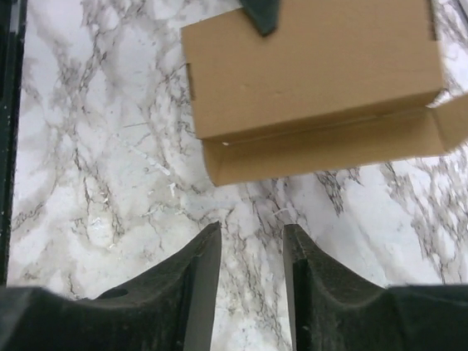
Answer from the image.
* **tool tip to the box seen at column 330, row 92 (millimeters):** 123
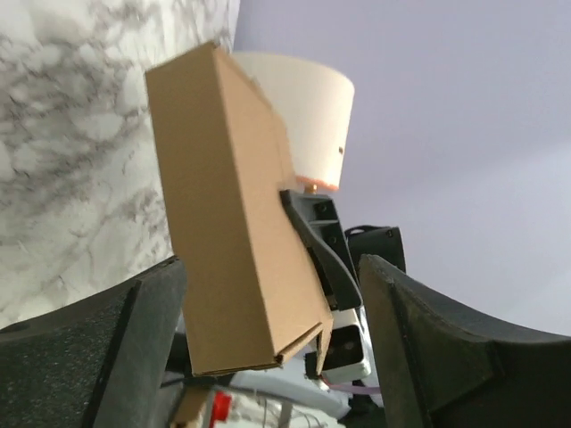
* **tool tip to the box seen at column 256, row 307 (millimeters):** 36
